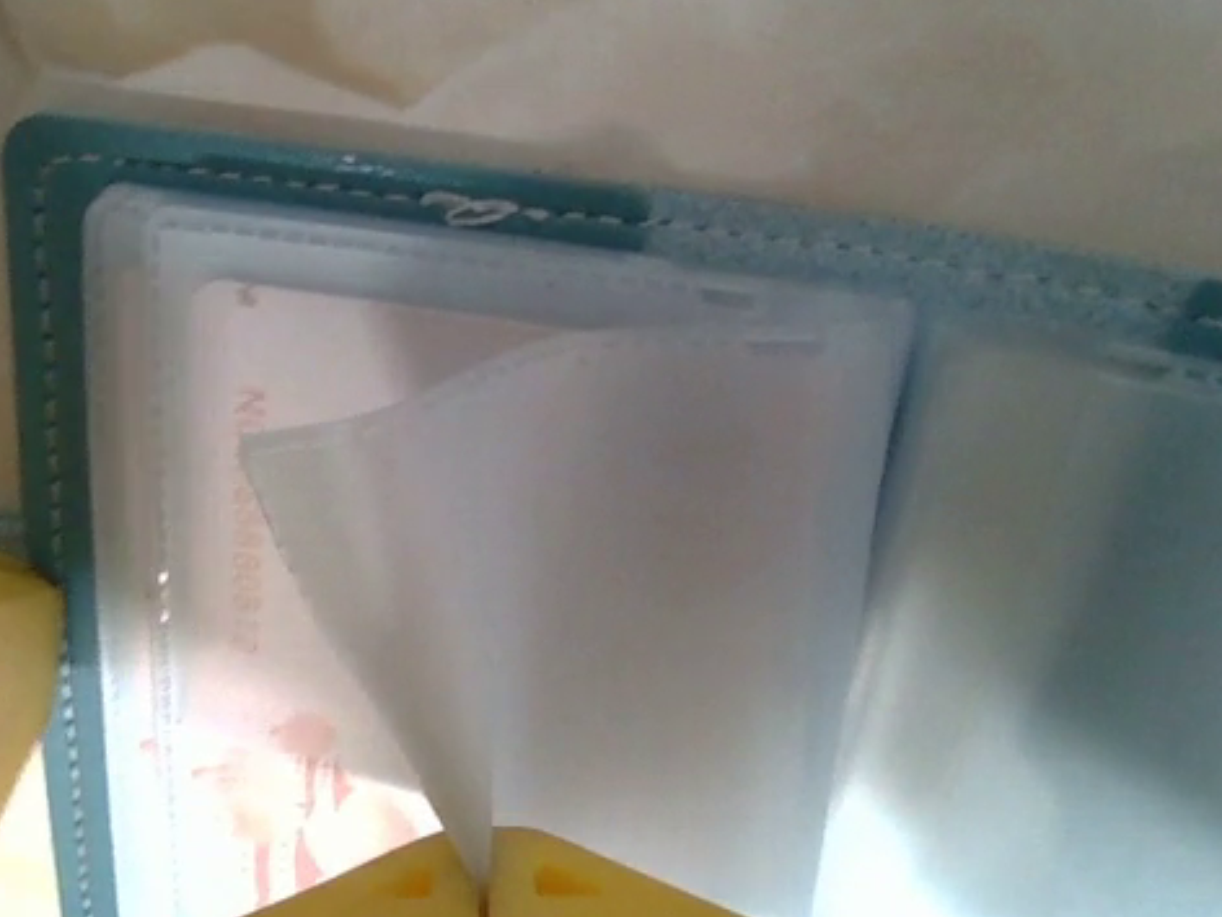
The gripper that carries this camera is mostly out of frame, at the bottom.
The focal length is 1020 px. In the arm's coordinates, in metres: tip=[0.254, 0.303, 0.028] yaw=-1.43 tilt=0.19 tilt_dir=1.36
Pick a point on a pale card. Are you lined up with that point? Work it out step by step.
Pale card: at (236, 718)
Going straight down, the gripper lands at: (512, 777)
Offset right in the picture ≈ -0.031 m
Offset up in the picture ≈ 0.003 m
Picture right, in the arm's axes = (cos(yaw), sin(yaw)) = (cos(-1.43), sin(-1.43)) = (0.140, -0.990)
Picture up, in the arm's axes = (-sin(yaw), cos(yaw)) = (0.990, 0.140)
Move = offset right · picture right + offset up · picture up = -0.031 · (0.140, -0.990) + 0.003 · (0.990, 0.140) = (-0.001, 0.031) m
Goal = tip + move = (0.254, 0.303) + (-0.001, 0.031) = (0.253, 0.334) m
Distance to move = √((-0.001)² + 0.031²) = 0.031 m
Lined up (within 0.02 m)? 0.031 ≥ 0.02, so no
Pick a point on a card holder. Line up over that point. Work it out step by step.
Card holder: at (68, 200)
Going straight down, the gripper lands at: (512, 777)
Offset right in the picture ≈ -0.043 m
Offset up in the picture ≈ 0.058 m
Picture right, in the arm's axes = (cos(yaw), sin(yaw)) = (cos(-1.43), sin(-1.43)) = (0.140, -0.990)
Picture up, in the arm's axes = (-sin(yaw), cos(yaw)) = (0.990, 0.140)
Move = offset right · picture right + offset up · picture up = -0.043 · (0.140, -0.990) + 0.058 · (0.990, 0.140) = (0.051, 0.051) m
Goal = tip + move = (0.254, 0.303) + (0.051, 0.051) = (0.305, 0.354) m
Distance to move = √(0.051² + 0.051²) = 0.072 m
Lined up before the move (within 0.02 m)? 0.072 ≥ 0.02, so no
